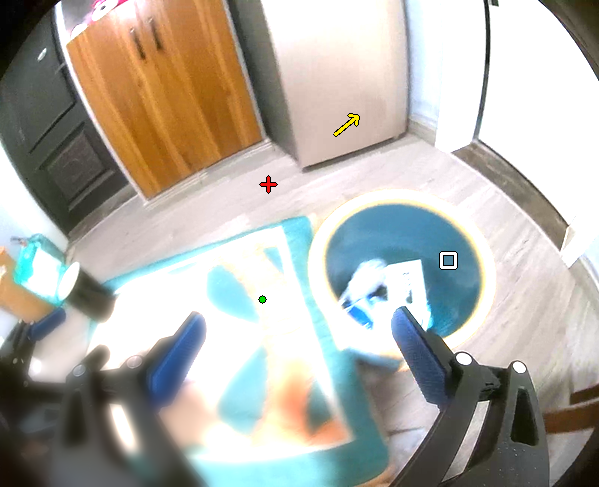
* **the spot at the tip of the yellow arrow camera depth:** 754 mm
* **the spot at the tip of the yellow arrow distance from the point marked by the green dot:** 770 mm
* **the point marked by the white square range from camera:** 335 mm
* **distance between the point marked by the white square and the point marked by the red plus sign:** 697 mm
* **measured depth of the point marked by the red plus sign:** 861 mm
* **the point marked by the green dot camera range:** 314 mm
